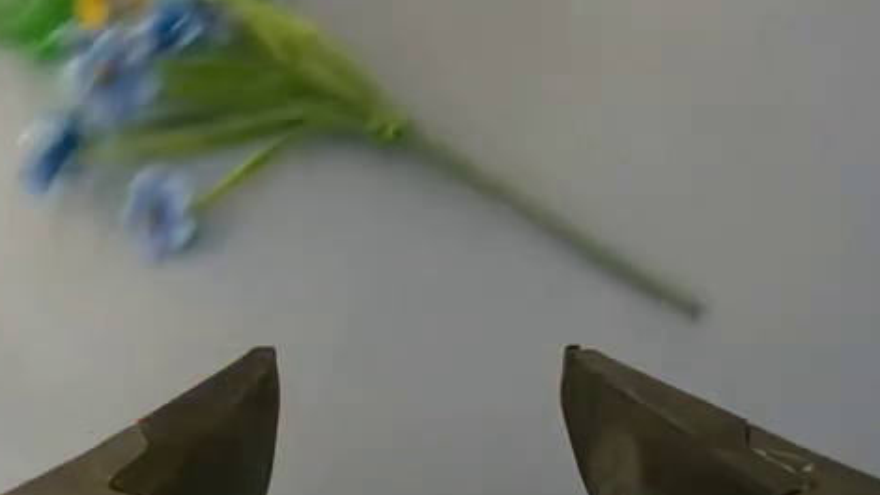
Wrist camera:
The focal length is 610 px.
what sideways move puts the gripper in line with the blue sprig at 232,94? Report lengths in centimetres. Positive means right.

-7.0

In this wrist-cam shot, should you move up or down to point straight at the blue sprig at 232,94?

up

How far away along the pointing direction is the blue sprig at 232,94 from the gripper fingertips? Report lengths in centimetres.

17.8

